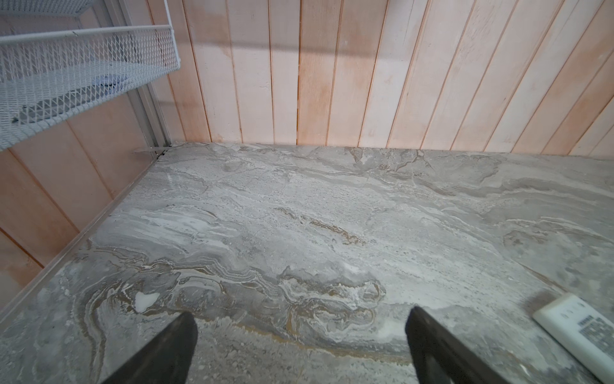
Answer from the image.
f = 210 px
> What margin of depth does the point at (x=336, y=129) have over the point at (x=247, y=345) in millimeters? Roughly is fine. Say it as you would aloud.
two hundred eighty-three millimetres
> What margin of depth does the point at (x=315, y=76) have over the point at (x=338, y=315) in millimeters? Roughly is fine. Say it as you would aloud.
two hundred eight millimetres
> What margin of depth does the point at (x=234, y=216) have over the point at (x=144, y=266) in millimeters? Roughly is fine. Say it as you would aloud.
fifty-seven millimetres
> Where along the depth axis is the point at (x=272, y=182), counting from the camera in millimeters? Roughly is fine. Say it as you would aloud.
three hundred forty millimetres
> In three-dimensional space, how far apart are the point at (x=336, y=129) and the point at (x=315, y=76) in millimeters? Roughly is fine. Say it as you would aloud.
one hundred six millimetres
